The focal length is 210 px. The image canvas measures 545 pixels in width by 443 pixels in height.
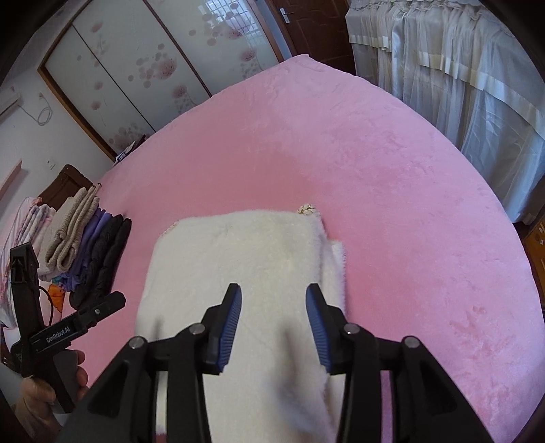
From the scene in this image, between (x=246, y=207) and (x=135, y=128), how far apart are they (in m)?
2.189

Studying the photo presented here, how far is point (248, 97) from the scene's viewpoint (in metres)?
0.686

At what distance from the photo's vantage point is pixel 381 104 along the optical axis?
33.7 cm

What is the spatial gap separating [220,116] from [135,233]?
1.748 ft

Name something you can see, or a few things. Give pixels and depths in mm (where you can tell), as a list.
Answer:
- pink bed [340,136]: 335 mm
- cream fleece garment [245,269]

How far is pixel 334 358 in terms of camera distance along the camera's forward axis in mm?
66

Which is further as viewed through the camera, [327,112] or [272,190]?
[327,112]

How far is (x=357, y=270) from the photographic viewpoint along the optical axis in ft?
0.699

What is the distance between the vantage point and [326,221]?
0.861ft

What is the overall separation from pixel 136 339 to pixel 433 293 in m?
0.246

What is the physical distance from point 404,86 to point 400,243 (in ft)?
3.423

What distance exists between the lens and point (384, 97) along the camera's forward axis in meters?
0.347

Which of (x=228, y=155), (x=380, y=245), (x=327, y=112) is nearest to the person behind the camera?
(x=380, y=245)

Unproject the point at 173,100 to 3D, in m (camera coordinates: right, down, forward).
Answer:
(-0.952, -1.279, 1.504)

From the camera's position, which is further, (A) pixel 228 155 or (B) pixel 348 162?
(A) pixel 228 155

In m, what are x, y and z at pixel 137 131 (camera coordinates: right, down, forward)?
(-1.439, -1.102, 1.649)

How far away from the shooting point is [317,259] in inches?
8.51

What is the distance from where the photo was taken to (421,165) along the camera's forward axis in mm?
237
